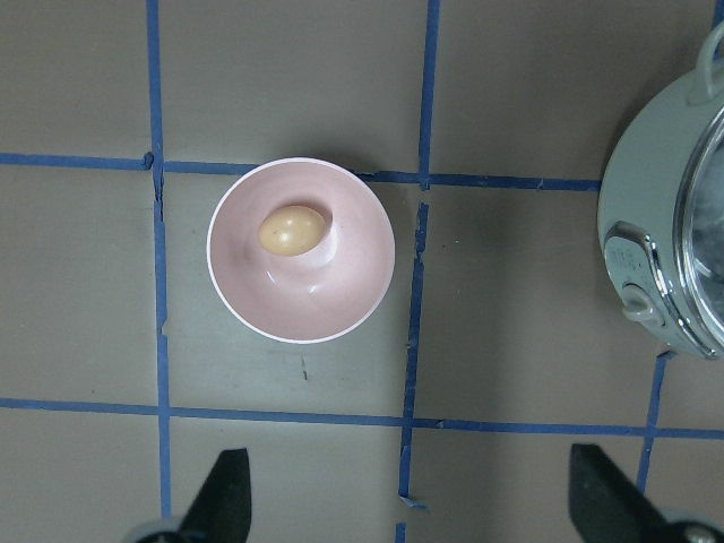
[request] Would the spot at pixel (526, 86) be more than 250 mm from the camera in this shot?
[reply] Yes.
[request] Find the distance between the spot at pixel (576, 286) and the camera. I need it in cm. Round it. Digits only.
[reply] 49
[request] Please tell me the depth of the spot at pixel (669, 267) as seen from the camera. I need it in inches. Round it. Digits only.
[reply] 14
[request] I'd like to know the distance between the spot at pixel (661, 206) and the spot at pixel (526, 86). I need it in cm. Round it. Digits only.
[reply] 16
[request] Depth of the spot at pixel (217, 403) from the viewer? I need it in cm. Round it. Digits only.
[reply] 51
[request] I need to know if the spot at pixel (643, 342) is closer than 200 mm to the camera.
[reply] No.
